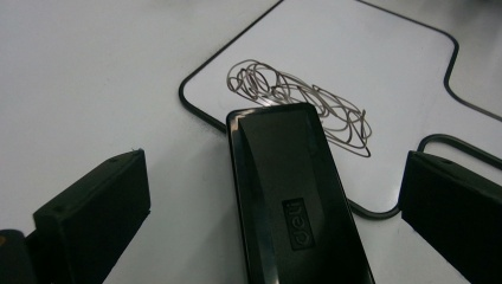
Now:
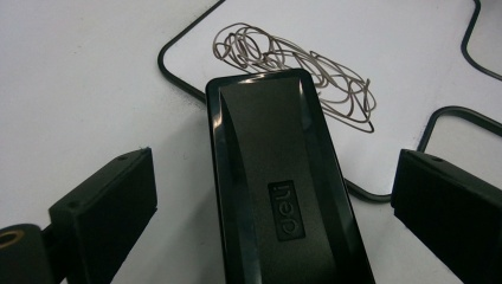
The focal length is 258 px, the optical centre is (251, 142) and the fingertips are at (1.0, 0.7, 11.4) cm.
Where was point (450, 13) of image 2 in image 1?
[433, 52]
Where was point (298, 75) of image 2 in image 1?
[306, 108]
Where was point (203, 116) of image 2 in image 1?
[219, 142]
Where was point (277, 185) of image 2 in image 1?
[290, 202]
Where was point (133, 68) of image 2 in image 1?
[156, 98]
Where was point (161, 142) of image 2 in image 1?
[182, 164]
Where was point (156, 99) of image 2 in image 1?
[177, 126]
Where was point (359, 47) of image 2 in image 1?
[355, 82]
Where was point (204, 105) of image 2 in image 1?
[221, 133]
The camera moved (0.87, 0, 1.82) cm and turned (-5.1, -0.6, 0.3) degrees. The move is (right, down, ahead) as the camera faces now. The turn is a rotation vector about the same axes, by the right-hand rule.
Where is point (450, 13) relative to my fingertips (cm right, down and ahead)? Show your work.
Match in image 1: (433, 52)
Lens distortion: small
With the camera's turn undone = (433, 52) rotated by (5.1, 0.6, -0.3) degrees = (443, 24)
Disparity in y = 24 - 13 = 11 px
Pixels from centre = 24 - 142 = -118 px
Depth = (focal length * move down - pixels from centre * move ahead) / disparity = (258 * 0 - (-118) * 1.82) / 11 = (0 - (-214.76)) / 11 = 214.76 / 11 = 19.5 cm
Right of the camera: about 15.2 cm
Down from the camera: about -9.8 cm
Offset = (right, down, depth) - fingertips = (15.2, -9.8, 19.5) - (1.0, 0.7, 11.4) = (14.2, -10.5, 8.1) cm
Would the fingertips close on that exact spot? no
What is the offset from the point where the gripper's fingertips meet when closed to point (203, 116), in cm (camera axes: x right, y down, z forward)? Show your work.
Match in image 1: (219, 142)
Lens distortion: small
With the camera's turn undone = (219, 142) rotated by (5.1, 0.6, -0.3) degrees = (222, 119)
Disparity in x = 222 - 203 = 19 px
Pixels from centre = 222 - 251 = -29 px
Depth = (focal length * move right - pixels from centre * move ahead) / disparity = (258 * 0.87 - (-29) * 1.82) / 19 = (224.46 - (-52.78)) / 19 = 277.24 / 19 = 14.6 cm
Right of the camera = (x - centre x) * depth / focal length = (203 - 251) * 14.6 / 258 = -2.7 cm
Down from the camera = (y - centre y) * depth / focal length = (116 - 142) * 14.6 / 258 = -1.5 cm
Offset = (right, down, depth) - fingertips = (-2.7, -1.5, 14.6) - (1.0, 0.7, 11.4) = (-3.7, -2.2, 3.2) cm
Would the fingertips close on that exact spot? no
